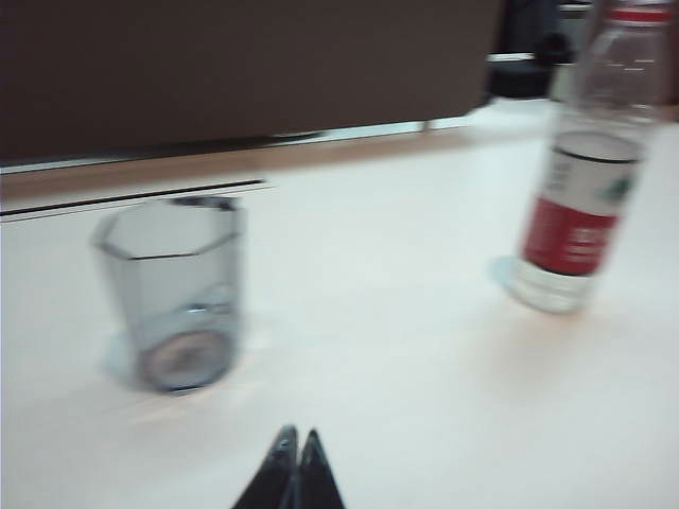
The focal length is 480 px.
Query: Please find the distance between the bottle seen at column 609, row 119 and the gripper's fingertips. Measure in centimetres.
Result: Roughly 30.6 centimeters.
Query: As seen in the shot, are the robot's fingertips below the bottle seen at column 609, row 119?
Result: Yes.
